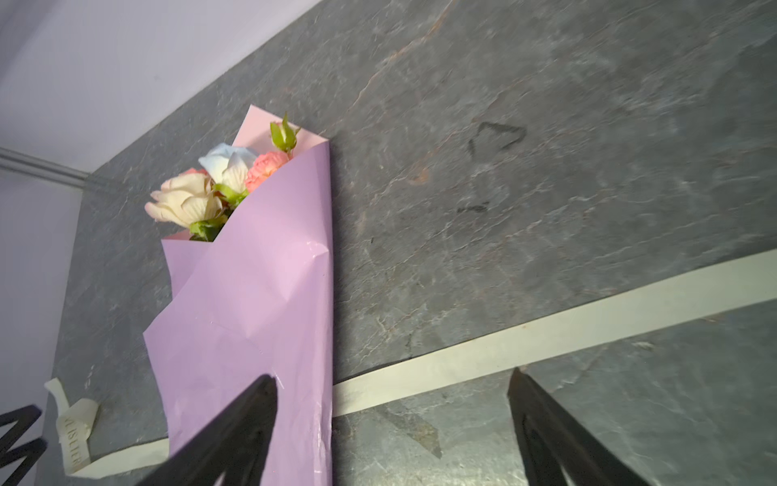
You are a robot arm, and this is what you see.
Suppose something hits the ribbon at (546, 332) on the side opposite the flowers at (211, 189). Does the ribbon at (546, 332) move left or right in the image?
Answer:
left
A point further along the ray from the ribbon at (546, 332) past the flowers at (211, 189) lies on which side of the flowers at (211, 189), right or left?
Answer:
left
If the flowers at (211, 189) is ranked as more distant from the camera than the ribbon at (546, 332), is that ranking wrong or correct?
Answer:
correct
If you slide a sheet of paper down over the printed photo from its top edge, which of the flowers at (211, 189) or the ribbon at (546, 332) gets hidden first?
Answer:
the flowers
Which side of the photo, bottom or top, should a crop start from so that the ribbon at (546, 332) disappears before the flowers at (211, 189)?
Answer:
bottom
